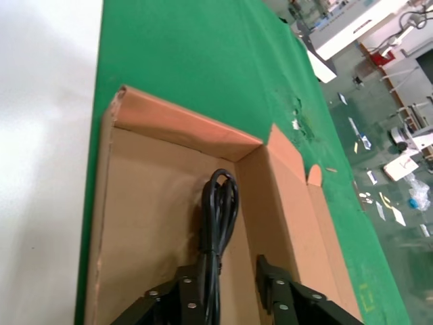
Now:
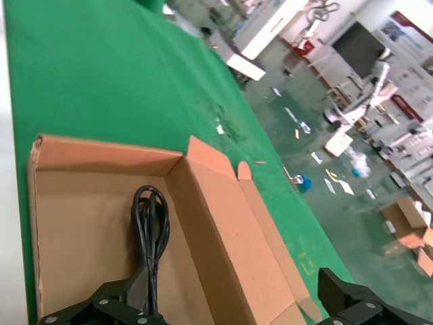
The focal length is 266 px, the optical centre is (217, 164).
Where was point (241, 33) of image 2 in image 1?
[320, 30]
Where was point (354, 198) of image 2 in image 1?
[404, 229]
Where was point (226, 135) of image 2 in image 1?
[301, 132]
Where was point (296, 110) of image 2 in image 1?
[360, 122]
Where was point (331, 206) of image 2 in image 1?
[377, 232]
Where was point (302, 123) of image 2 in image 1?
[364, 137]
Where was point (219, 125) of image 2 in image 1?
[295, 120]
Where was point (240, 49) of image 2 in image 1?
[315, 46]
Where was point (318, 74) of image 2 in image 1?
[392, 88]
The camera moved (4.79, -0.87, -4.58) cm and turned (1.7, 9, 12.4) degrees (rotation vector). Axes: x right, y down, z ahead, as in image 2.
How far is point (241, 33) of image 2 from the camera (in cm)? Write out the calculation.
Same point in image 1: (320, 30)
Lens distortion: small
With the camera's turn undone = (320, 30) rotated by (-1.7, -9, -12.4) degrees = (245, 31)
Shift in x = 245 − 241 = 4 px, too small to triangulate
Depth by eye ≈ 304.2 cm
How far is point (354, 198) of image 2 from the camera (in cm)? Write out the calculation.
Same point in image 1: (404, 229)
Lens distortion: small
With the camera's turn undone = (404, 229) rotated by (-1.7, -9, -12.4) degrees = (358, 197)
Shift in x = 358 − 354 = 4 px, too small to triangulate
Depth by eye ≈ 345.4 cm
